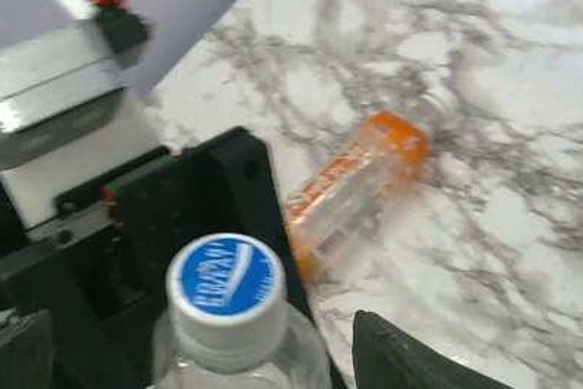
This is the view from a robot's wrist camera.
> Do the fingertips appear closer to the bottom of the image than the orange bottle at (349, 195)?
yes
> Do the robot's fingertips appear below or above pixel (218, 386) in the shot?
above
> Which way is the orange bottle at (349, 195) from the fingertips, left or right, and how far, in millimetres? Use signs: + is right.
115
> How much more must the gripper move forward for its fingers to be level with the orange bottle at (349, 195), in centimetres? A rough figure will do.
28
